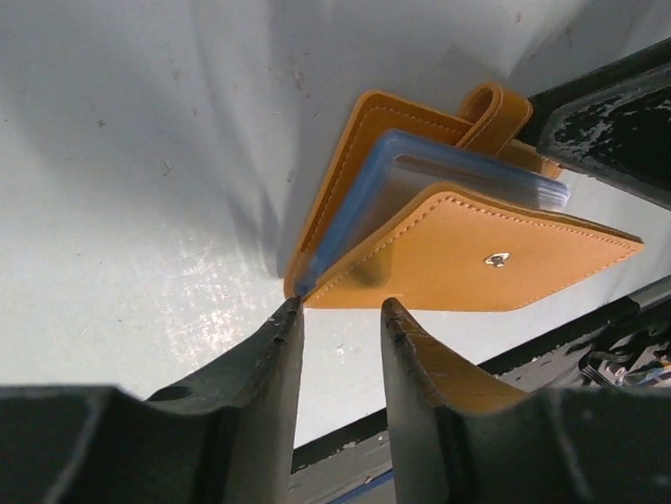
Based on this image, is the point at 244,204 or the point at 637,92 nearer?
the point at 637,92

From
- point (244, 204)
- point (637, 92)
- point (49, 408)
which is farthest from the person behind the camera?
point (244, 204)

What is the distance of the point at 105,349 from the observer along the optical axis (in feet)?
0.490

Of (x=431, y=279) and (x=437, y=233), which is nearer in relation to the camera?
(x=437, y=233)

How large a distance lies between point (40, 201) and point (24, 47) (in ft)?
0.120

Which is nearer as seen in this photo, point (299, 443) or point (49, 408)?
point (49, 408)

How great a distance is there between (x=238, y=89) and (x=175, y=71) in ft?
0.052

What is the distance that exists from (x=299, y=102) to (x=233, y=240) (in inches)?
1.89

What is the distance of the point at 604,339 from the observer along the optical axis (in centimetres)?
31.9

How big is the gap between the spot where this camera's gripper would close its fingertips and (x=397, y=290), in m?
0.023

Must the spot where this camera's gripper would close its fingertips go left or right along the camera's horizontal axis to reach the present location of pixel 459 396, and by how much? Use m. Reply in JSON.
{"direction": "right", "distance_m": 0.018}

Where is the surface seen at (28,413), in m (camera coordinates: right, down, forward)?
(-0.023, 0.012, 0.034)

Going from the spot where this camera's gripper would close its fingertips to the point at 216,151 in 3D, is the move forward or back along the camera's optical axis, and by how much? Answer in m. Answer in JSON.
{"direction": "back", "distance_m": 0.023}

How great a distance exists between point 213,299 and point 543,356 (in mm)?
238

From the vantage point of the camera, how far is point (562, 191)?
0.173 m

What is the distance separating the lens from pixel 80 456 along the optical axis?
1.24 inches

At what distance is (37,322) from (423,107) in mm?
133

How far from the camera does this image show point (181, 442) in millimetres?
46

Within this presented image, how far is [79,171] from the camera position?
114mm

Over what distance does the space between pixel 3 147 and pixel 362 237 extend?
0.095 metres

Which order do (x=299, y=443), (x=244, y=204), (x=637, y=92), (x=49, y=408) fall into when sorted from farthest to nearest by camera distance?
(x=299, y=443) → (x=244, y=204) → (x=637, y=92) → (x=49, y=408)

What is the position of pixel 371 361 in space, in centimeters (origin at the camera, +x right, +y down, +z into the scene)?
(1.8, 5.3, 21.9)

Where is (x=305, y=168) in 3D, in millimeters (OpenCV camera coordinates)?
(-9, -26, 141)

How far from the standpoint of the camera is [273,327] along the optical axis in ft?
0.378

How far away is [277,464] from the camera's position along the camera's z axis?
0.086 m

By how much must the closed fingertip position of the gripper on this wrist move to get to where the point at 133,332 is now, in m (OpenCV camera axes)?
(-0.069, 0.007, 0.001)

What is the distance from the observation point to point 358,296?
0.513 ft
